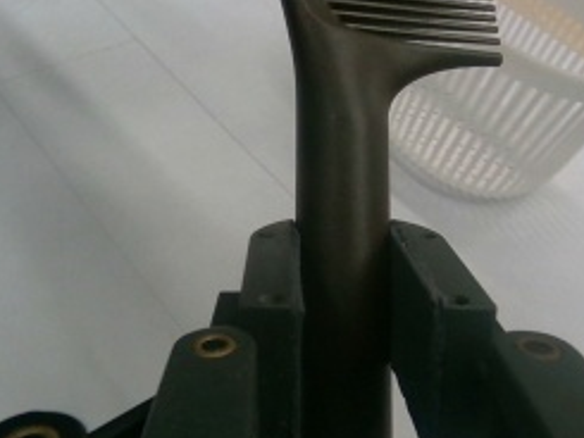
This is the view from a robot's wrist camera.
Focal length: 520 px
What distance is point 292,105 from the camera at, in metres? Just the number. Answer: 0.327
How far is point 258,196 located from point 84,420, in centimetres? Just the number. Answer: 13.7
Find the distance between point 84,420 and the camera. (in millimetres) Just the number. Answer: 197
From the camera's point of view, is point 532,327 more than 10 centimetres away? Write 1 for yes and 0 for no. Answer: 1
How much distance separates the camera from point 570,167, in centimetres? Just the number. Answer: 33.6
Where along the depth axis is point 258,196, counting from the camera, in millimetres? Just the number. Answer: 278
